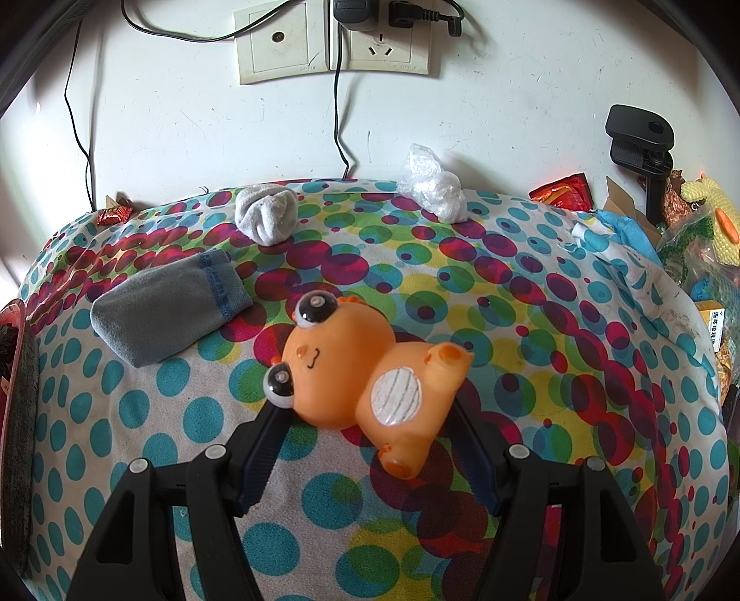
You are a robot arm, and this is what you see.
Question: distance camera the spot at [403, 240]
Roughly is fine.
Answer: Approximately 0.20 m.

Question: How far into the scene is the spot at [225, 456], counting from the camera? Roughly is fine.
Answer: Approximately 0.07 m.

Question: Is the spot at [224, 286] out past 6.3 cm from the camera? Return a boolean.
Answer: True

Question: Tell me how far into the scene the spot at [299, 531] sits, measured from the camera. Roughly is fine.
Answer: Approximately 0.09 m.

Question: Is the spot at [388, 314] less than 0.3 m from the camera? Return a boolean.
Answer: True

